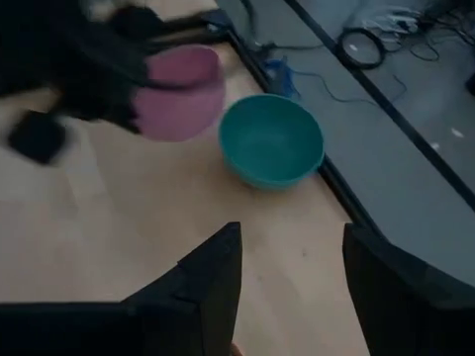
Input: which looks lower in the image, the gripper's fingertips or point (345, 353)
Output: point (345, 353)
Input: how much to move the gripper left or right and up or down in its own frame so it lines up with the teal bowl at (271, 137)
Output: right: 13 mm, down: 67 mm
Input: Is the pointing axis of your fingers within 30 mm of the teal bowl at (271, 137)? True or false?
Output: false
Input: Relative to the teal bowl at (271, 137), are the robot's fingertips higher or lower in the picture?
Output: lower
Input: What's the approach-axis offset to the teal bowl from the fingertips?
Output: roughly 426 mm
